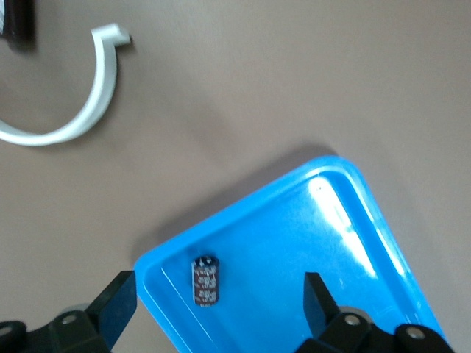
Cutting the print down the middle and keeping only the right piece, would you still have most of the tray seen at column 354, row 242?
A) no
B) yes
Answer: B)
Would turning the camera left swing it toward or away from the tray seen at column 354, row 242?
A) away from
B) toward
Answer: A)
